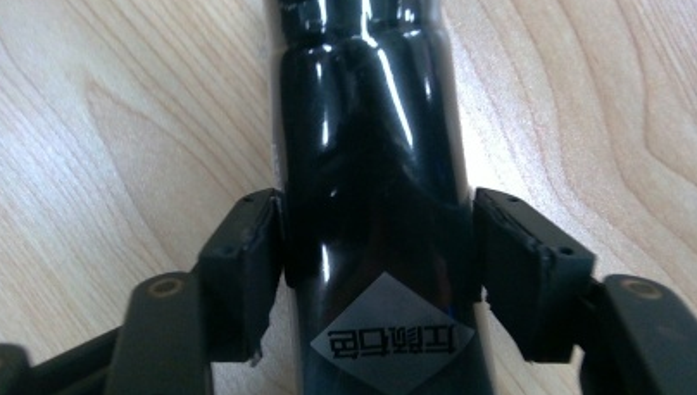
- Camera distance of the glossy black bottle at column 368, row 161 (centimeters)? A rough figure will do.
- 7 cm.
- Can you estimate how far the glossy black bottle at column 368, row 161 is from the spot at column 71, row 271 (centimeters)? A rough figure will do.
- 10 cm.
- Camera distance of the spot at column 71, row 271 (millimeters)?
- 107 mm.
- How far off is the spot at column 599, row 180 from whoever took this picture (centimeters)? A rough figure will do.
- 11 cm.
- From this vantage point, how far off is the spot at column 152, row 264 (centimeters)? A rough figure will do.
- 11 cm.
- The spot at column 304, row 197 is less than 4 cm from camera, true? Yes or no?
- No.
